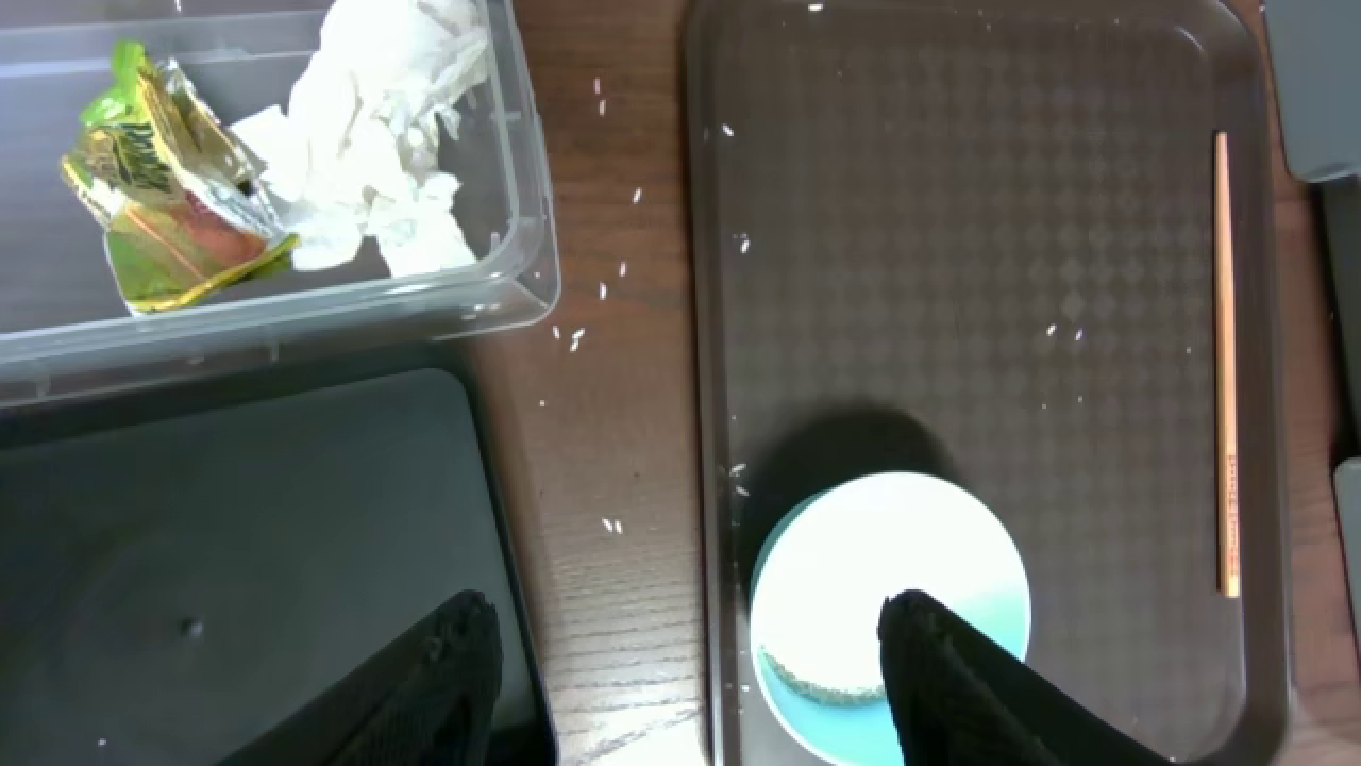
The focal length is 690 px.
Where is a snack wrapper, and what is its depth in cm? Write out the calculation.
Location: (158, 171)
Endpoints: (88, 208), (231, 136)
Apparent size = √((231 - 88)² + (208 - 136)²) = 160 px
Actual size ≈ 5.4 cm
Depth = focal length · actual size / apparent size = 690 · 5.4 / 160 = 23.3 cm
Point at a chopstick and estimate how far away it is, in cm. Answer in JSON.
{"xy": [1225, 332], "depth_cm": 35.7}
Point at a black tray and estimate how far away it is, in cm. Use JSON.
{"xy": [951, 152], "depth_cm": 33.3}
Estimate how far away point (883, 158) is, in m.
0.327
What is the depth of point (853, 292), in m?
0.324
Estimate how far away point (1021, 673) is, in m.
0.068
